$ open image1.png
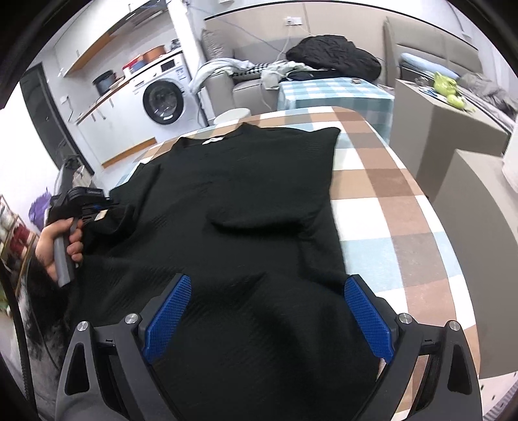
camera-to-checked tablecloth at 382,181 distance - 27.3 cm.
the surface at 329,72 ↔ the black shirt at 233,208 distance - 153.9 cm.
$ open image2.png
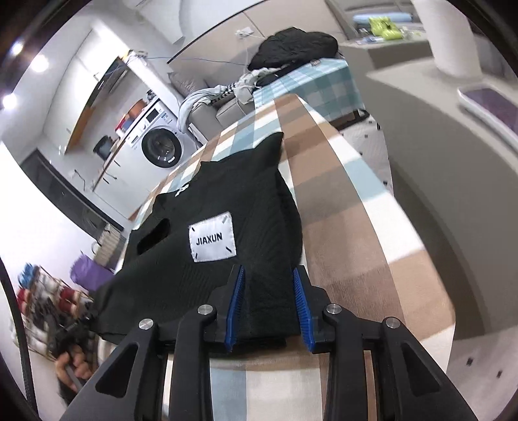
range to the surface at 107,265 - 136.4 cm.
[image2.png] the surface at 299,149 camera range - 28.8 cm.
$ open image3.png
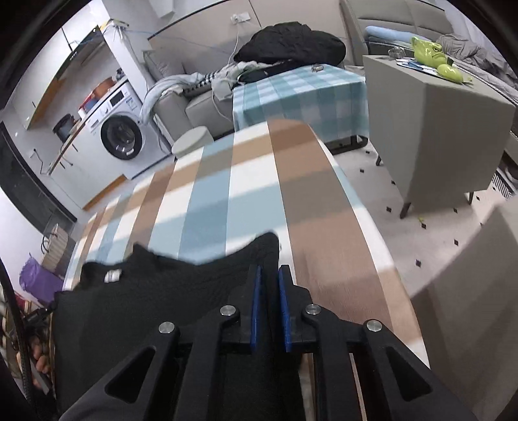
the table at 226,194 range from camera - 26.1 cm.
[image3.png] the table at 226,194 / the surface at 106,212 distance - 41.1 cm.
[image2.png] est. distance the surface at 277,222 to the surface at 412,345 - 14.7 cm.
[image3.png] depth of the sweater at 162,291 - 18.5 cm.
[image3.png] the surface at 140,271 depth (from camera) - 21.8 cm.
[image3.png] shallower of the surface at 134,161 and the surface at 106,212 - The surface at 106,212.
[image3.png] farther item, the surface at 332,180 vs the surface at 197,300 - The surface at 332,180.
